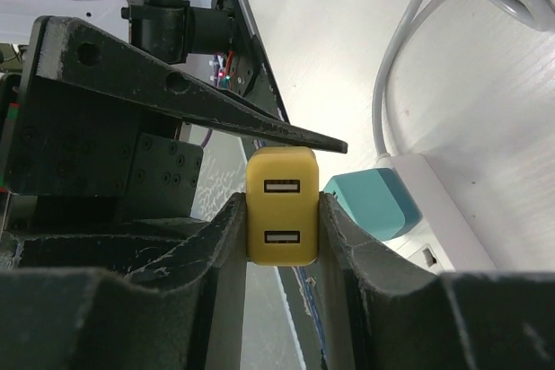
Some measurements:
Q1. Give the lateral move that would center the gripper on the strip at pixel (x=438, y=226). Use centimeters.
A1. Relative to the jaws, the side-to-side position of the strip at pixel (x=438, y=226) is 9.2 centimeters right.

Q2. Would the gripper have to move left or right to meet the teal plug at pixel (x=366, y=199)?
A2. To line up with the teal plug at pixel (x=366, y=199), the gripper must shift right.

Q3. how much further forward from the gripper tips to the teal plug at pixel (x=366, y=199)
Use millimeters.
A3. Along where the gripper points, the separation between its tips and the teal plug at pixel (x=366, y=199) is 41 millimeters.

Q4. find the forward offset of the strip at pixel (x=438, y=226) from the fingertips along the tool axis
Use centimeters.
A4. In the pointing direction, the distance still to close between the jaws and the strip at pixel (x=438, y=226) is 3.1 centimeters.

